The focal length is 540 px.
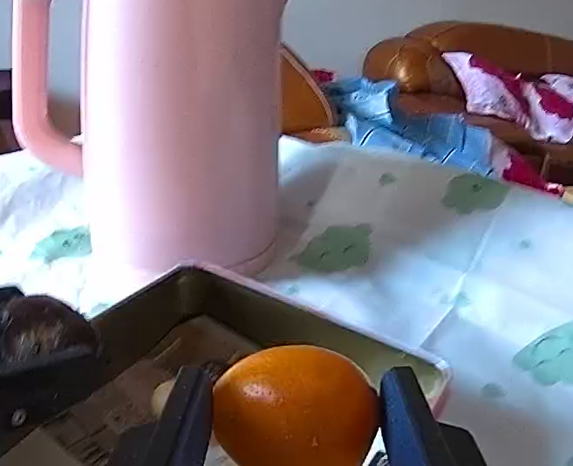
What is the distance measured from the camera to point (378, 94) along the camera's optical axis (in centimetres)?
135.3

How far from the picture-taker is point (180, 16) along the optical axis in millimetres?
277

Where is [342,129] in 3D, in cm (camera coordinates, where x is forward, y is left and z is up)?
(125.0, -13.2, 24.5)

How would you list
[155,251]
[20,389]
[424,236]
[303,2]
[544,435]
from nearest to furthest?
[20,389] < [544,435] < [155,251] < [424,236] < [303,2]

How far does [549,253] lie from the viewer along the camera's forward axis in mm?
337

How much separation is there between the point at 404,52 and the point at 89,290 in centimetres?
239.5

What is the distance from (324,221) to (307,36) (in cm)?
230.5

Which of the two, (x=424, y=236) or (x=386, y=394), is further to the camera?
(x=424, y=236)

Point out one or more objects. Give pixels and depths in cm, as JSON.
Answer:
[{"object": "dark fruit", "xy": [40, 332], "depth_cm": 16.5}]

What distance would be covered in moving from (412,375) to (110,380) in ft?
0.617

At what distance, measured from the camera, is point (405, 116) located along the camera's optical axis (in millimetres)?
1455

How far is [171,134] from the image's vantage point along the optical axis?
0.307 m

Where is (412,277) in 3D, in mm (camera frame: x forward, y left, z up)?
(358, -86, -31)

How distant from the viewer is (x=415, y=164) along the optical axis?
41.4cm

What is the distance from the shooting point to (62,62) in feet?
6.495

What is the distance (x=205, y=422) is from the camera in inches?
4.29

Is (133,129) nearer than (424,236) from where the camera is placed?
Yes

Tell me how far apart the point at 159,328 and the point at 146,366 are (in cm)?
2.1
